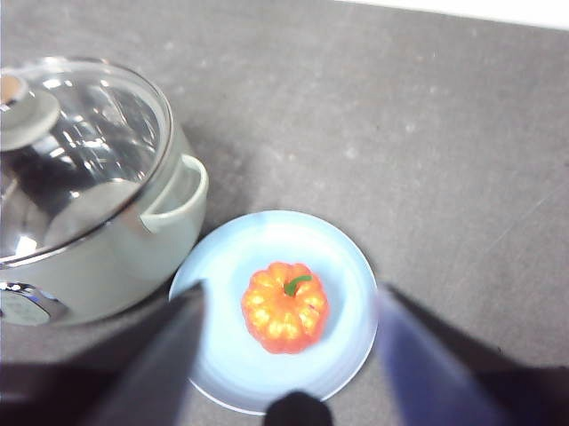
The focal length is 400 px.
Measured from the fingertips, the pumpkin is 0.213 m away.
